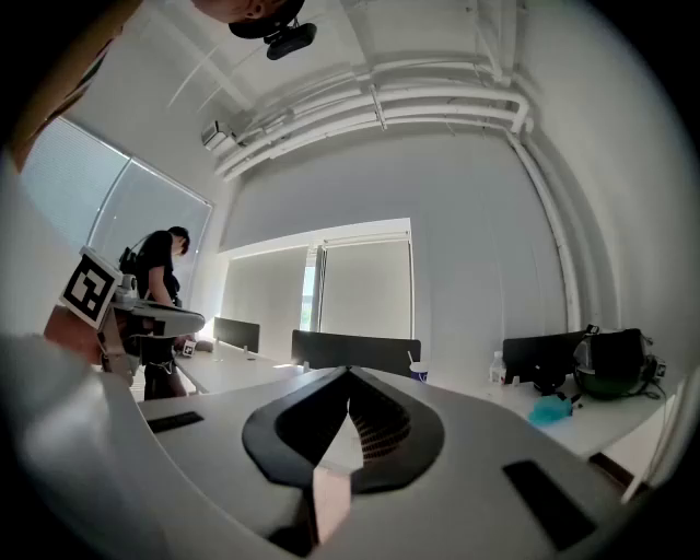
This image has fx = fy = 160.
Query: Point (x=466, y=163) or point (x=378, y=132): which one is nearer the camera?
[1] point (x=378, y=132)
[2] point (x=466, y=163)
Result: [2] point (x=466, y=163)
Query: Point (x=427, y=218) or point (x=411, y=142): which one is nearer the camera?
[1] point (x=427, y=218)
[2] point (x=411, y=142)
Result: [1] point (x=427, y=218)
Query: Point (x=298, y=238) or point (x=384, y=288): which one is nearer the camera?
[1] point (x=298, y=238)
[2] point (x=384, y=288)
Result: [2] point (x=384, y=288)
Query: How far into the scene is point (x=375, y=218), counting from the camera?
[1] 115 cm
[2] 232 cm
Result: [1] 115 cm
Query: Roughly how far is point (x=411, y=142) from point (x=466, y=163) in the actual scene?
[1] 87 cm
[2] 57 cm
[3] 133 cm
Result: [2] 57 cm
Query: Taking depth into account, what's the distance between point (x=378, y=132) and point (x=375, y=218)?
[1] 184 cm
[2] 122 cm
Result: [2] 122 cm
